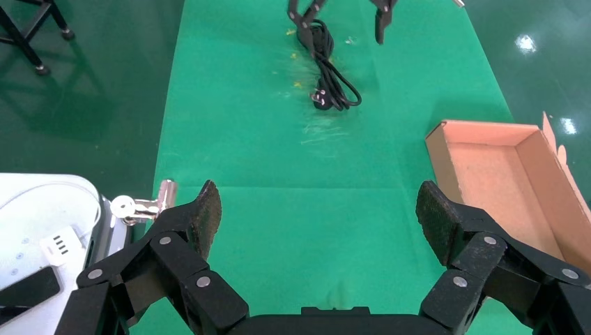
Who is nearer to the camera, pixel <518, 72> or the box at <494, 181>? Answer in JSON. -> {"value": "box at <494, 181>"}
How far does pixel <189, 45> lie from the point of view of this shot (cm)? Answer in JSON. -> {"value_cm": 47.6}
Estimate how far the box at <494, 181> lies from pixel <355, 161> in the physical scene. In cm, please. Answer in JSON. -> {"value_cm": 23.3}
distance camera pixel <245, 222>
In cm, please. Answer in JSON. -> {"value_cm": 36.6}
